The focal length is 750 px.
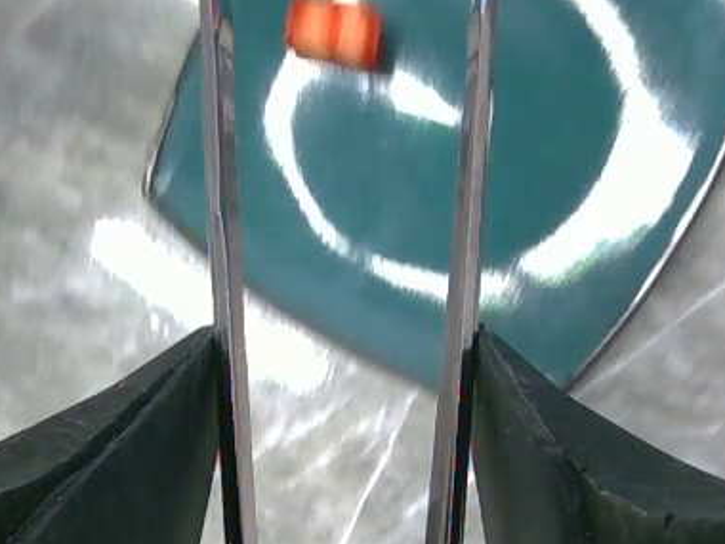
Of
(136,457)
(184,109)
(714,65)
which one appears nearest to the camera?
(136,457)

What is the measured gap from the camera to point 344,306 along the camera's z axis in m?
0.273

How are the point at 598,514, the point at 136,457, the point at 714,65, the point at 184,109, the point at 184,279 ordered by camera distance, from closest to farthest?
the point at 598,514
the point at 136,457
the point at 714,65
the point at 184,109
the point at 184,279

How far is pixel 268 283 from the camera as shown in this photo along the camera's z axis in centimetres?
27.6

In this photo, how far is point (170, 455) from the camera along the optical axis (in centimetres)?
11.1

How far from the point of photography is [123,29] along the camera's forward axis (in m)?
0.304

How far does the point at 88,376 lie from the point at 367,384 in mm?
116

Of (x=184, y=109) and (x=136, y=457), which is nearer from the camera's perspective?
(x=136, y=457)

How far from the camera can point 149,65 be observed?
302mm

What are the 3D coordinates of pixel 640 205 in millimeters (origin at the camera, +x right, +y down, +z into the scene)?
(95, -23, 256)

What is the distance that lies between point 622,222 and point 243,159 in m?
0.138

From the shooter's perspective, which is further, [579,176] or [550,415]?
[579,176]

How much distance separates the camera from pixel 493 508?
0.116m

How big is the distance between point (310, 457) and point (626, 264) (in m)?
0.139

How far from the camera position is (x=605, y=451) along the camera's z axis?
86 millimetres

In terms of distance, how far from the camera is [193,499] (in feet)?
0.407

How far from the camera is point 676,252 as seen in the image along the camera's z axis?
270 mm

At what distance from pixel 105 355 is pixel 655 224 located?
0.218 meters

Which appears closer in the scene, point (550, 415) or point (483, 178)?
point (550, 415)

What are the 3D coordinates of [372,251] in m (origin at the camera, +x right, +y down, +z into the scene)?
(0.004, -0.008, 0.274)

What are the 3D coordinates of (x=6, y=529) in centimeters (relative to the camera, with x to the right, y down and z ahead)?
(-3.0, 2.2, 6.4)

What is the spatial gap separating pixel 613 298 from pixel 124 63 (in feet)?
0.692

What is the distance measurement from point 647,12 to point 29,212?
252 mm
